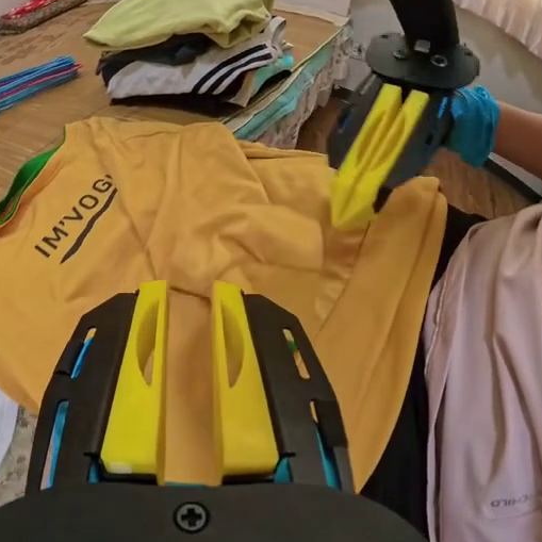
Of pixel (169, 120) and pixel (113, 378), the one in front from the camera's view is pixel (113, 378).
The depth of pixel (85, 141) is 40.9 cm.
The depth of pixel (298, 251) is 31.6 cm.
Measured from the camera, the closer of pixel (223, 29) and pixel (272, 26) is pixel (223, 29).
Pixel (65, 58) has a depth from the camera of 54.1 cm.
